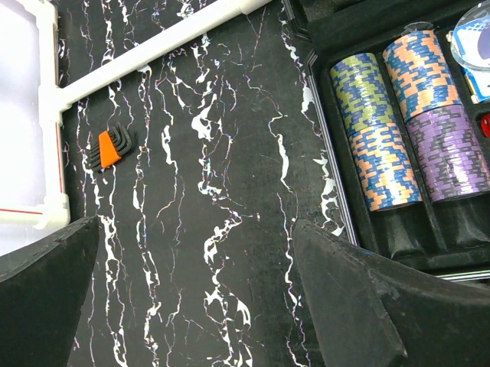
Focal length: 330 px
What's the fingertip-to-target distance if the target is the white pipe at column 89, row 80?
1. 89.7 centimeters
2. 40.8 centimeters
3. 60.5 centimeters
2
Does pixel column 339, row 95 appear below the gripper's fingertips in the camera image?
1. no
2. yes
1
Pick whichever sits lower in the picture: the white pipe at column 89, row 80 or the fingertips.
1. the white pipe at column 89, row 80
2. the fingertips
2
